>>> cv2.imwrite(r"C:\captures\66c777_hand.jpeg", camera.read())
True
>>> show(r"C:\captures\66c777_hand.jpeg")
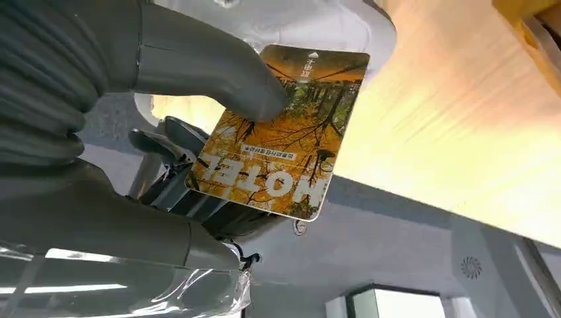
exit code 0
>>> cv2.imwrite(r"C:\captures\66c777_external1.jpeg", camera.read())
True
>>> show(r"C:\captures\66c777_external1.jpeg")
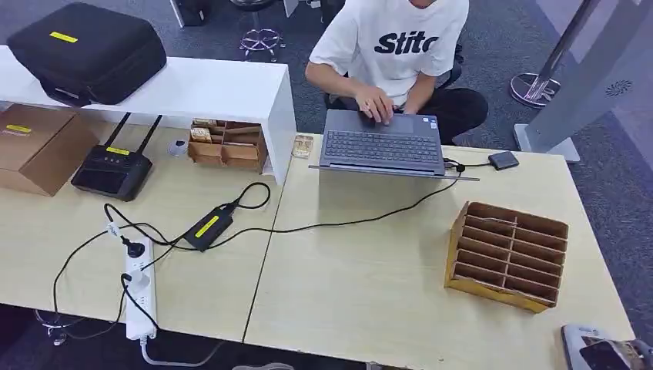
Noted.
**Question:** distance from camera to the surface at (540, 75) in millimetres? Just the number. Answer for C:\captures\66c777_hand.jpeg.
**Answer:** 201

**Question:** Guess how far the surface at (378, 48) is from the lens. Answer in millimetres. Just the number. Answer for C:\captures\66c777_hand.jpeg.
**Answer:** 174

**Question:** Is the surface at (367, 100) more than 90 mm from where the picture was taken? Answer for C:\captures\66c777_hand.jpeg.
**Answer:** yes

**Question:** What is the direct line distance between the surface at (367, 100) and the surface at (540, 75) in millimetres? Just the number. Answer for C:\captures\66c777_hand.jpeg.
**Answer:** 119

